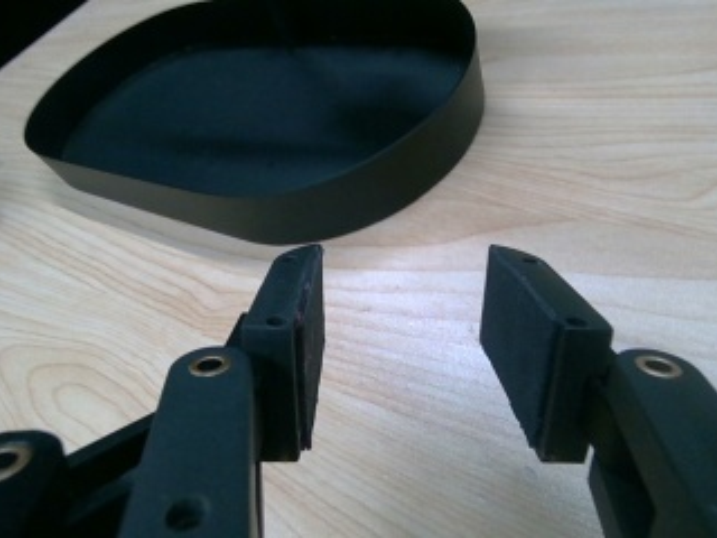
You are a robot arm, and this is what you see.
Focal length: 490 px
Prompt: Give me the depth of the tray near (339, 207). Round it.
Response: around 19 centimeters

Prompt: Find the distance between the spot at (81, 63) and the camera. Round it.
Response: around 34 centimeters

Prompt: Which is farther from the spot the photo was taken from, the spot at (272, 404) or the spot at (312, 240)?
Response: the spot at (312, 240)

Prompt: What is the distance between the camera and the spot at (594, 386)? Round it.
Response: around 7 centimeters

